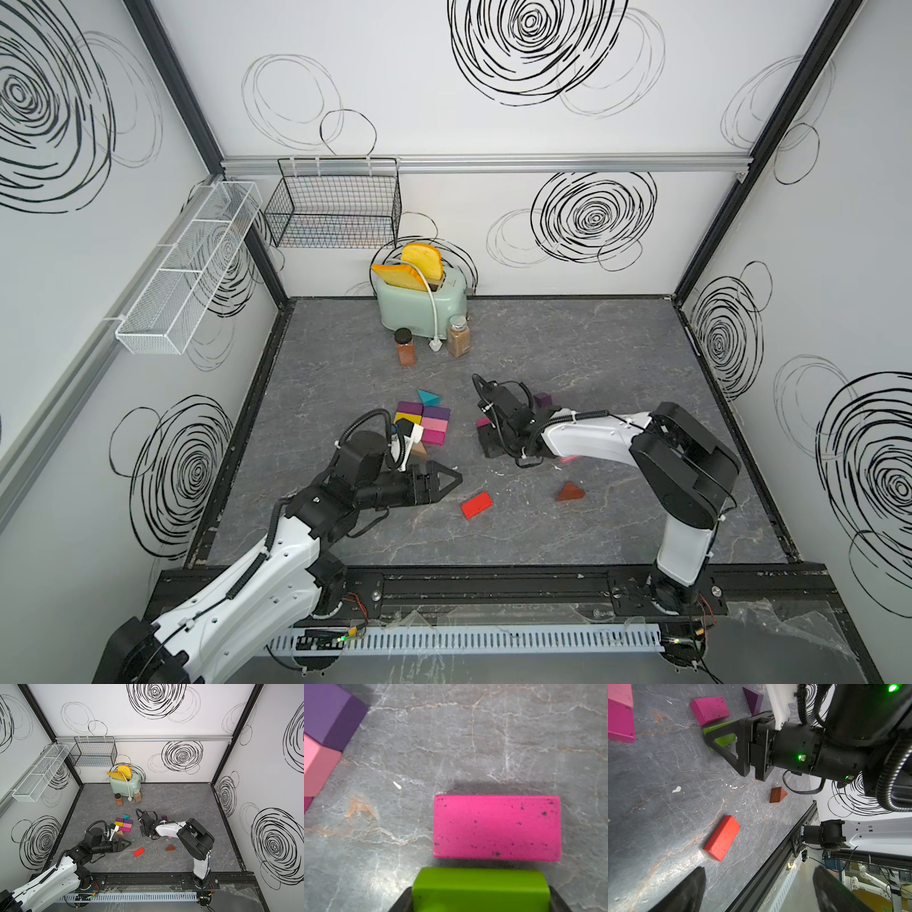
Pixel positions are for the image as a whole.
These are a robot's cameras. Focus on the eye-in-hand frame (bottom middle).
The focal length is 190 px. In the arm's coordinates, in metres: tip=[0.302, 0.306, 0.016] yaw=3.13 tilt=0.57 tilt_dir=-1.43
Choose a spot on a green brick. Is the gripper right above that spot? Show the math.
Green brick: pixel (480, 906)
Where the gripper would land: (480, 896)
Error right in the image ~ 0.000 m
Error up in the image ~ 0.000 m
Image right, in the arm's axes = (cos(yaw), sin(yaw)) = (cos(3.13), sin(3.13)) = (-1.000, 0.012)
Image up, in the arm's axes = (-sin(yaw), cos(yaw)) = (-0.012, -1.000)
Move = error right * image right + error up * image up = 0.000 * (-1.000, 0.012) + 0.000 * (-0.012, -1.000) = (0.000, 0.000) m
Goal = tip + move = (0.302, 0.306) + (0.000, 0.000) = (0.302, 0.306) m
Distance to move = sqrt(0.000**2 + 0.000**2) = 0.000 m
Lined up (within 0.02 m)? 0.000 < 0.02, so yes
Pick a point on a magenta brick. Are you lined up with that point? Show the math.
Magenta brick: pixel (497, 828)
Where the gripper would land: (480, 896)
Error right in the image ~ 0.009 m
Error up in the image ~ 0.032 m
Image right, in the arm's axes = (cos(yaw), sin(yaw)) = (cos(3.13), sin(3.13)) = (-1.000, 0.012)
Image up, in the arm's axes = (-sin(yaw), cos(yaw)) = (-0.012, -1.000)
Move = error right * image right + error up * image up = 0.009 * (-1.000, 0.012) + 0.032 * (-0.012, -1.000) = (-0.009, -0.032) m
Goal = tip + move = (0.302, 0.306) + (-0.009, -0.032) = (0.293, 0.274) m
Distance to move = sqrt((-0.009)**2 + (-0.032)**2) = 0.033 m
Lined up (within 0.02 m)? 0.033 >= 0.02, so no
